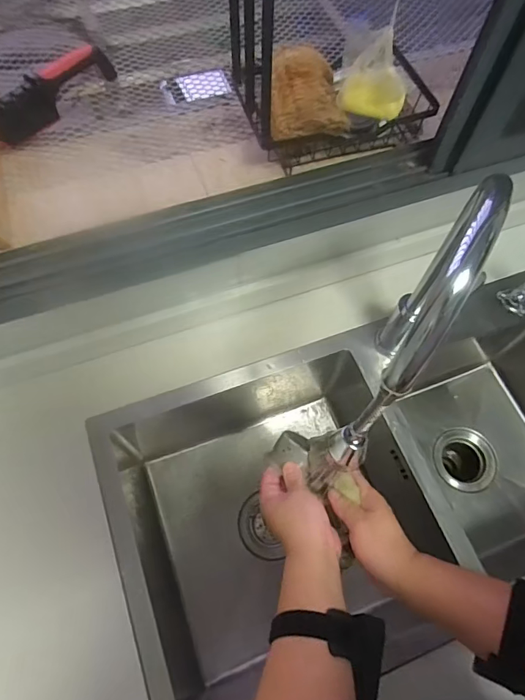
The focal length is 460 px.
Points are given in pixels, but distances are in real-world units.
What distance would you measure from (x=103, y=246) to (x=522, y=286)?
59.4 centimetres

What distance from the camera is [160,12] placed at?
83.0cm

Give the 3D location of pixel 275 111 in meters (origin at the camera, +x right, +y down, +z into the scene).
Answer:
(0.017, -0.299, 0.576)

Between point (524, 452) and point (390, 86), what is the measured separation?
0.652 m

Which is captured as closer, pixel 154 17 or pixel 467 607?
pixel 467 607

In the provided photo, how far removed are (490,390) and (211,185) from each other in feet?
2.061

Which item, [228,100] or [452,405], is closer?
[228,100]

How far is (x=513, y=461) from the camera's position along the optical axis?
32.85 inches

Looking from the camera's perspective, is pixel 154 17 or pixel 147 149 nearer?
pixel 147 149

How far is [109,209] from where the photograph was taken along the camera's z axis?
609 mm

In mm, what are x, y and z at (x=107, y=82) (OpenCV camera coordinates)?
(-247, -428, 733)

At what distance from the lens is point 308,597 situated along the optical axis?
412 millimetres

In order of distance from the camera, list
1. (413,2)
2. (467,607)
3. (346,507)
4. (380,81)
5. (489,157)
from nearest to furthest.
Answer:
(467,607) → (346,507) → (380,81) → (489,157) → (413,2)

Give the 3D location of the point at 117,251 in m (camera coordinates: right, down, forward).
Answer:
(-0.184, -0.125, 0.582)

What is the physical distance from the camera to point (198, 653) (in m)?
0.667

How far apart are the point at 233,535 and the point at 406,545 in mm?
369

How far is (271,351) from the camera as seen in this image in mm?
712

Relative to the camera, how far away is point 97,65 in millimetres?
701

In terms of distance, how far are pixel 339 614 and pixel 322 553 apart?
0.171 feet

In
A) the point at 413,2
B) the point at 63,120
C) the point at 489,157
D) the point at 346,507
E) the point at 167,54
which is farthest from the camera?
the point at 413,2

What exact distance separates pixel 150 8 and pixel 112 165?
1.310ft

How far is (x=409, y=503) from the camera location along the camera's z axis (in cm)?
74.6

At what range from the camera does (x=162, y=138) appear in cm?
68.5
